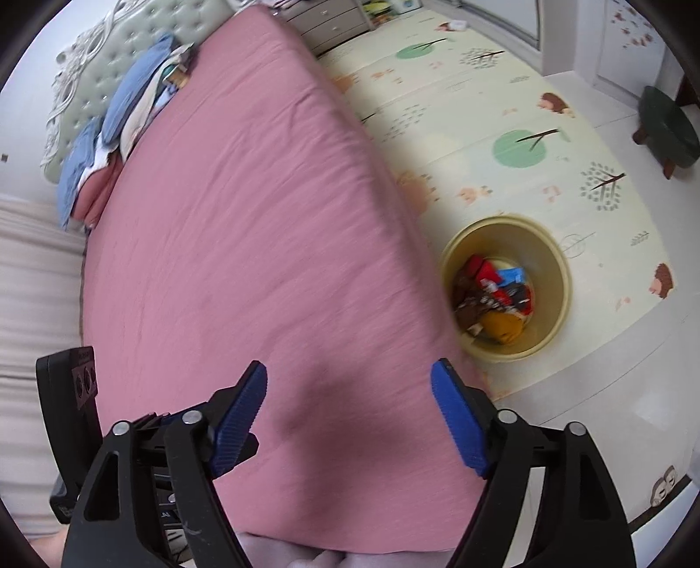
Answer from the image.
Is pixel (401, 303) at less than 60 cm from the camera? Return a boolean.
True
Let me check the distance from pixel (483, 338) to pixel (264, 143).
Approx. 68.1 cm.
Let me know how far beyond pixel (133, 384) pixel (411, 188) sits along the viewing direction.
Approx. 26.2 cm.
